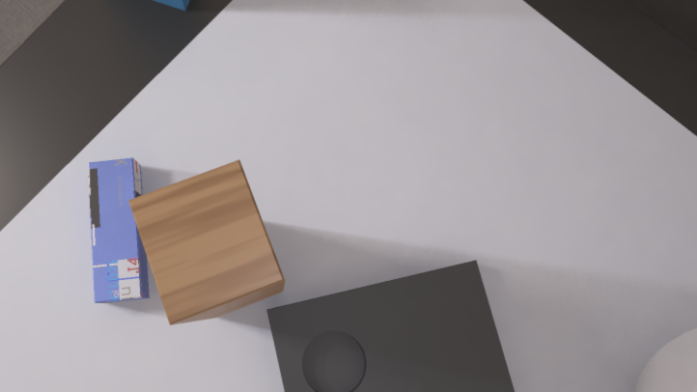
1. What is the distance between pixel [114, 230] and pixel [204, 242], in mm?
166 mm
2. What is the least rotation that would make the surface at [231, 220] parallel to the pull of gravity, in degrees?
90°
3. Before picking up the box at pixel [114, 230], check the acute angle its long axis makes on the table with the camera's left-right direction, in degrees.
82°
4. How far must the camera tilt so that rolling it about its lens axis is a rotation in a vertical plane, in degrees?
79°
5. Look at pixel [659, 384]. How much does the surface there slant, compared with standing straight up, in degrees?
8°
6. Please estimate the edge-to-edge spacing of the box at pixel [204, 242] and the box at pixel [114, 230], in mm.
28 mm
